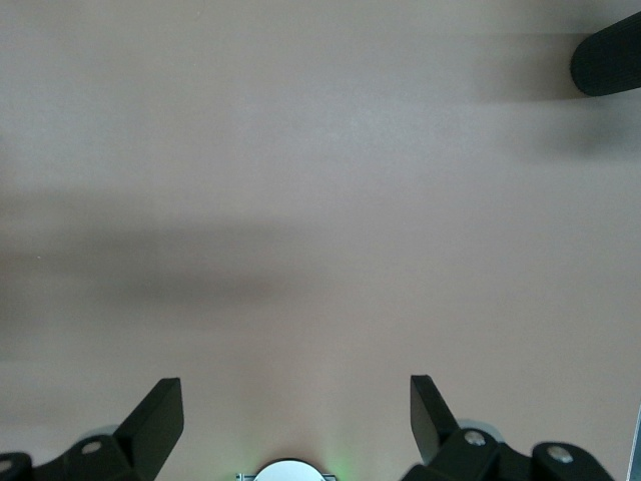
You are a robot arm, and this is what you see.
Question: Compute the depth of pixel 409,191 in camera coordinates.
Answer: About 64.8 cm.

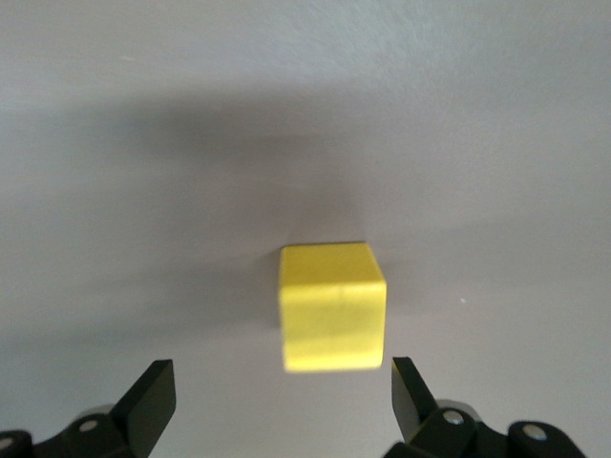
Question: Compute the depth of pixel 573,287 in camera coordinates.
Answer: About 24.3 cm.

